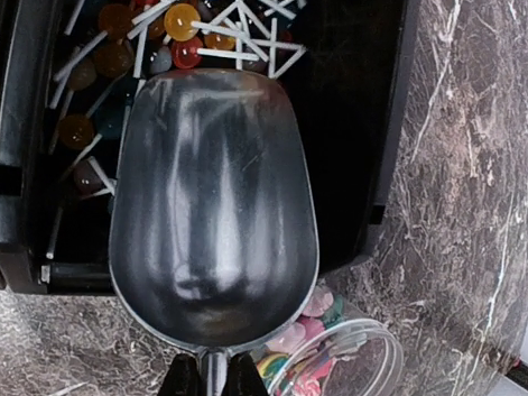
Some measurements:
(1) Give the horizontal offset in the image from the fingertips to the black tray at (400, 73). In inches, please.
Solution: Right by 2.4 in.
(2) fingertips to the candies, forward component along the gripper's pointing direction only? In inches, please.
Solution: 3.5 in.
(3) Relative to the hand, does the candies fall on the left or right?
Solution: Left.
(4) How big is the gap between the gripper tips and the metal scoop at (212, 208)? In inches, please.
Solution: 1.8 in.
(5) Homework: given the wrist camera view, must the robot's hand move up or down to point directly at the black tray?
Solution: Up.
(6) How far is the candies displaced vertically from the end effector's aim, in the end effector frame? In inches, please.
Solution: Up by 3.4 in.
